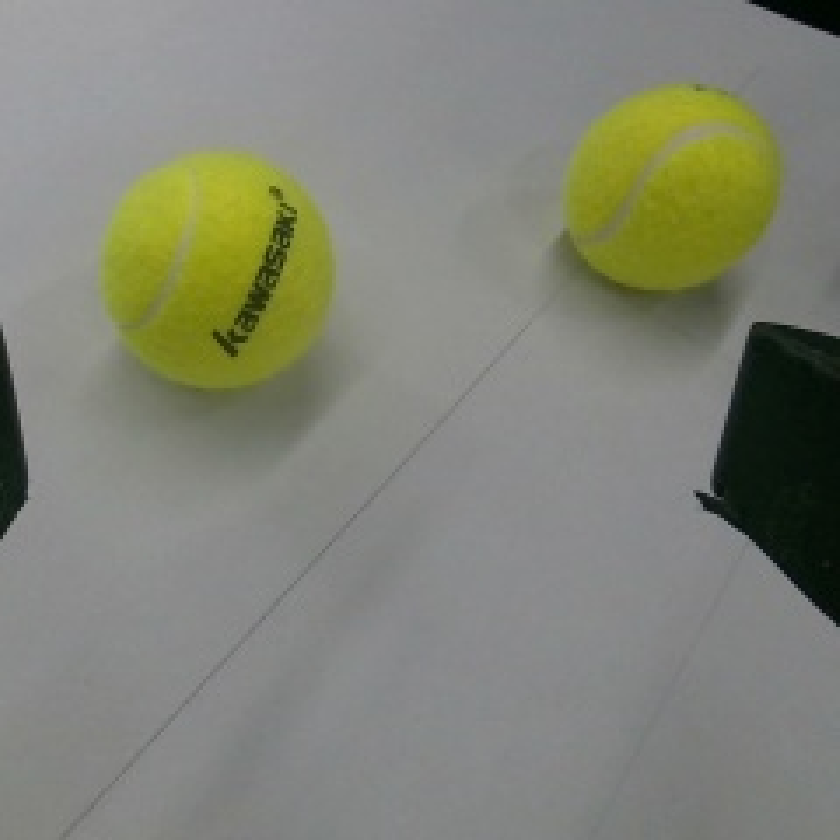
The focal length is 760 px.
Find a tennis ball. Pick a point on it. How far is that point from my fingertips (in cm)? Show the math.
Where the fingertips would meet: pixel (354, 387), depth: about 10.8 cm
Tennis ball: pixel (215, 260), depth: about 18.8 cm
Ahead = object depth - fingertip depth = 18.8 - 10.8 = 8.0 cm
Right of the fingertips: about -3.1 cm
Down from the fingertips: about -3.5 cm
Total distance = sqrt(ahead^2 + right^2 + down^2) = sqrt(8.0^2 + (-3.1)^2 + (-3.5)^2) = 9.3 cm
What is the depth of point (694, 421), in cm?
24.4
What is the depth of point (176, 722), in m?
0.18
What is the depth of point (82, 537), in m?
0.20
